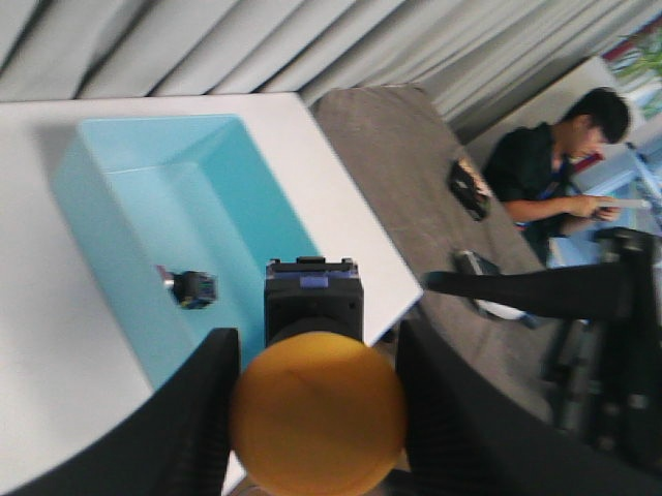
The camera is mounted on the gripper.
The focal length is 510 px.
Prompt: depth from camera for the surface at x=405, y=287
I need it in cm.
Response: 95.5 centimetres

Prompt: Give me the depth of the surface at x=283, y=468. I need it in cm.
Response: 9.4 centimetres

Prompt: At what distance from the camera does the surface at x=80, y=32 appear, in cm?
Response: 49.8 centimetres

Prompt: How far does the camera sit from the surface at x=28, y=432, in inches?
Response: 16.7 inches

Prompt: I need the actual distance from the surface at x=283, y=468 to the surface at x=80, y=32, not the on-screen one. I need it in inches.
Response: 20.6 inches

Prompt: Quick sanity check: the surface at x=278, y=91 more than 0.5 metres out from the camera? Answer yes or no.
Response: yes

